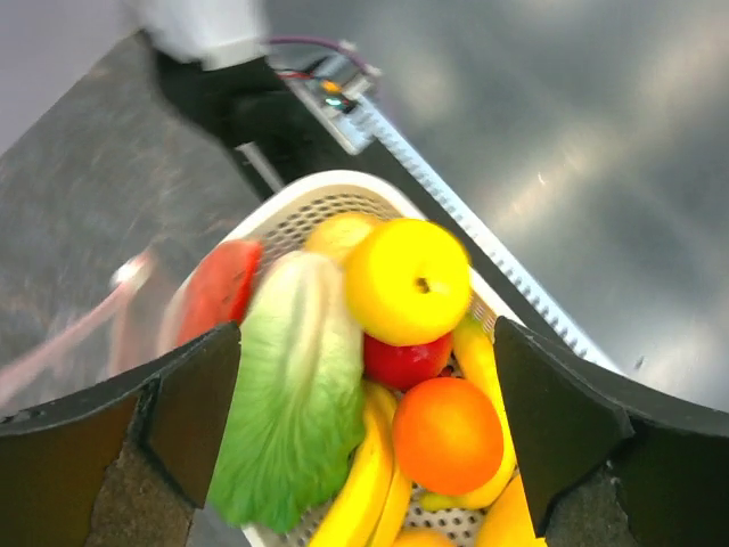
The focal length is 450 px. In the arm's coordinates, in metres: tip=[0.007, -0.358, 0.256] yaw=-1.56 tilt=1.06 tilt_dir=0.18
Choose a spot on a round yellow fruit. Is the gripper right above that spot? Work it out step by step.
Round yellow fruit: pixel (408, 272)
Where the gripper would land: (429, 336)
Error right in the image ≈ -0.010 m
Error up in the image ≈ 0.036 m
Image right, in the arm's axes = (cos(yaw), sin(yaw)) = (cos(-1.56), sin(-1.56)) = (0.011, -1.000)
Image up, in the arm's axes = (-sin(yaw), cos(yaw)) = (1.000, 0.011)
Move = error right * image right + error up * image up = -0.010 * (0.011, -1.000) + 0.036 * (1.000, 0.011) = (0.036, 0.010) m
New position = tip + move = (0.007, -0.358) + (0.036, 0.010) = (0.043, -0.348) m
Length of the move = sqrt(0.036^2 + 0.010^2) = 0.037 m
Lined up (within 0.02 m)? 0.037 >= 0.02, so no
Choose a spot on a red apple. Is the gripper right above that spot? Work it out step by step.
Red apple: pixel (399, 367)
Where the gripper would land: (429, 336)
Error right in the image ≈ -0.032 m
Error up in the image ≈ -0.021 m
Image right, in the arm's axes = (cos(yaw), sin(yaw)) = (cos(-1.56), sin(-1.56)) = (0.011, -1.000)
Image up, in the arm's axes = (-sin(yaw), cos(yaw)) = (1.000, 0.011)
Move = error right * image right + error up * image up = -0.032 * (0.011, -1.000) + (-0.021) * (1.000, 0.011) = (-0.021, 0.032) m
New position = tip + move = (0.007, -0.358) + (-0.021, 0.032) = (-0.014, -0.326) m
Length of the move = sqrt((-0.021)^2 + 0.032^2) = 0.038 m
Lined up (within 0.02 m)? 0.038 >= 0.02, so no
